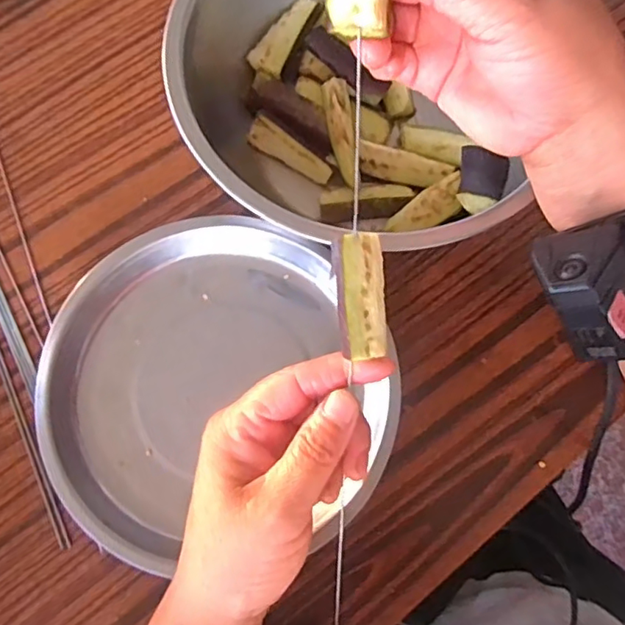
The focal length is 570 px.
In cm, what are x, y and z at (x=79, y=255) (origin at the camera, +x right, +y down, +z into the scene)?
(-13.8, -3.4, 34.1)

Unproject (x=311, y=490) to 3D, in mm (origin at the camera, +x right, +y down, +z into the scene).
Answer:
(0, 69, 224)

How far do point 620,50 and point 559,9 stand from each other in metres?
0.029

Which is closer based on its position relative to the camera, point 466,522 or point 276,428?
point 276,428

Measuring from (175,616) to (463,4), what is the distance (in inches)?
10.01

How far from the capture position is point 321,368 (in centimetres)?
23.8

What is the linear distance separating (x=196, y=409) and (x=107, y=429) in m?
0.048

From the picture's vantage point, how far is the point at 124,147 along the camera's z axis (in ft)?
1.184

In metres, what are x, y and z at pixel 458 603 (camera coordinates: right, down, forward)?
(0.112, 0.222, 0.438)

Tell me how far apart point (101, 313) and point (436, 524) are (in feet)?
0.711

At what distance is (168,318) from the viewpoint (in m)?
0.331

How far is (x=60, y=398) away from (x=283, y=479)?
0.147m

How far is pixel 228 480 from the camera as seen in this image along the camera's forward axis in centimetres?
22.9

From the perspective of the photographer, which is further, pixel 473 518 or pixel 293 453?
pixel 473 518

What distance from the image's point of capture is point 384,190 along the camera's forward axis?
345 millimetres

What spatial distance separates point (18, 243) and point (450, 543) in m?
0.300

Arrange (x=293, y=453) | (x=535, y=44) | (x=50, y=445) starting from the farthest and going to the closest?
(x=50, y=445), (x=293, y=453), (x=535, y=44)

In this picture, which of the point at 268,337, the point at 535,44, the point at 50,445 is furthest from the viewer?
the point at 268,337

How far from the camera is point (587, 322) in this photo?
22.7 cm

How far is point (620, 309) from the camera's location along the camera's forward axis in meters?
0.226

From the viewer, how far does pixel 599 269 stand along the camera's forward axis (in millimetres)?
209

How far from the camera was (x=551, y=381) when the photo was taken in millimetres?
327

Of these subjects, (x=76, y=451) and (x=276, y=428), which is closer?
(x=276, y=428)
